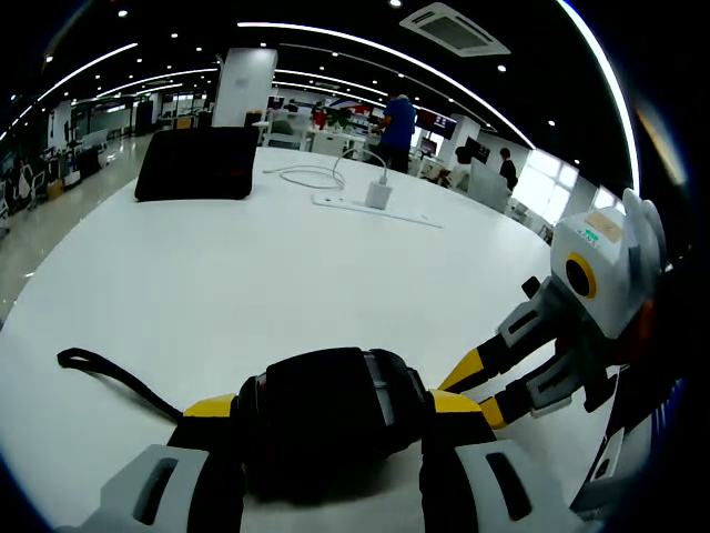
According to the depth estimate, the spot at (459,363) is 163 mm from the camera.
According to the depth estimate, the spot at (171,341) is 145 mm from the camera.
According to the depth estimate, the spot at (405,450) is 128 mm from the camera.
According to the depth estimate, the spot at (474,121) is 4550 mm from the camera.
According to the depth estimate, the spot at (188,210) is 297 mm from the camera.
